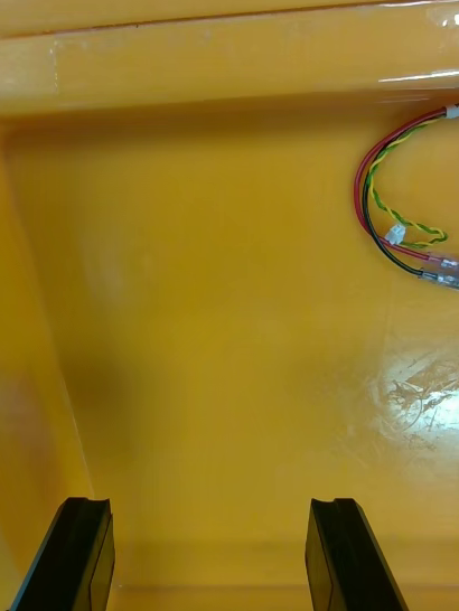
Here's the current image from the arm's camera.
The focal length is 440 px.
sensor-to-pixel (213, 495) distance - 23.6 centimeters
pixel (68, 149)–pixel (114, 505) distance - 18.5 centimeters
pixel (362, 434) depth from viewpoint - 21.8 centimeters
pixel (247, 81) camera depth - 9.3 centimeters
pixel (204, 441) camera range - 22.0 centimeters
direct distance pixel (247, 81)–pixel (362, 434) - 17.7 centimeters
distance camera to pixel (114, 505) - 24.0 centimeters
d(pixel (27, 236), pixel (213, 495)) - 16.0 centimeters
